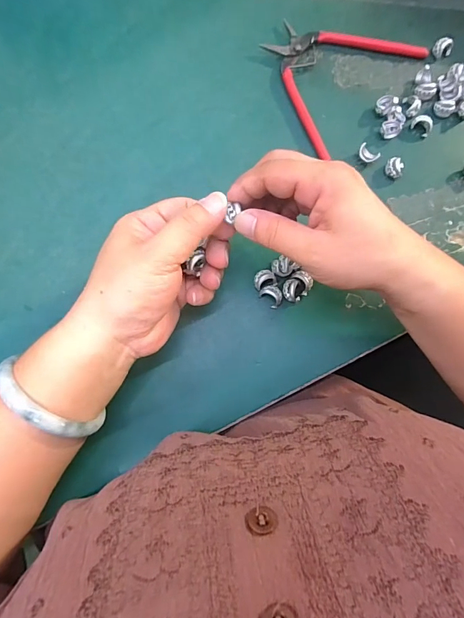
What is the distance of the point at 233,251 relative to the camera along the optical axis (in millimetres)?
304

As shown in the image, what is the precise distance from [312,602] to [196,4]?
437 millimetres

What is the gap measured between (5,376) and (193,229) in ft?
0.432

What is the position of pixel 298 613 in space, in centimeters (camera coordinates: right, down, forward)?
(2.5, 11.2, 14.1)

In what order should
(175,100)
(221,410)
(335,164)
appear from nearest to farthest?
1. (335,164)
2. (221,410)
3. (175,100)

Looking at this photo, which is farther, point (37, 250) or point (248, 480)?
point (37, 250)

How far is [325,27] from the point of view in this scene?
0.332m

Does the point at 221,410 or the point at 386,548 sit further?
the point at 221,410

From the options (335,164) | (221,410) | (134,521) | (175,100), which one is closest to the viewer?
(134,521)

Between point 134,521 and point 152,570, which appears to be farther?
point 134,521

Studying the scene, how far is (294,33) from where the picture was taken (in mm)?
327

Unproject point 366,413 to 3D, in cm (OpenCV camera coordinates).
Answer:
(8.0, 6.2, 22.2)

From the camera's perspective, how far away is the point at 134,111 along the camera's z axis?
32.1cm

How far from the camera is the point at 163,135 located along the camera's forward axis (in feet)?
1.045

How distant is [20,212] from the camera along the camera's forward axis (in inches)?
12.11

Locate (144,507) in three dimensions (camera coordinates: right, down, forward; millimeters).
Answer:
(-41, 93, 184)

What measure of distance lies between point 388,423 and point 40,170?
1.043ft

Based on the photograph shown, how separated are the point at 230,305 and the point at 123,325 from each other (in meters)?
0.103

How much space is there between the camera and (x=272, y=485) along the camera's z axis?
0.599 feet

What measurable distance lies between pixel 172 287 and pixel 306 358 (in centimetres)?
13.0

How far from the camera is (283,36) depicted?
33.2cm

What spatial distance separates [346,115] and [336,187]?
0.168 metres

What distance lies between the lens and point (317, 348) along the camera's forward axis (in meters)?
0.296
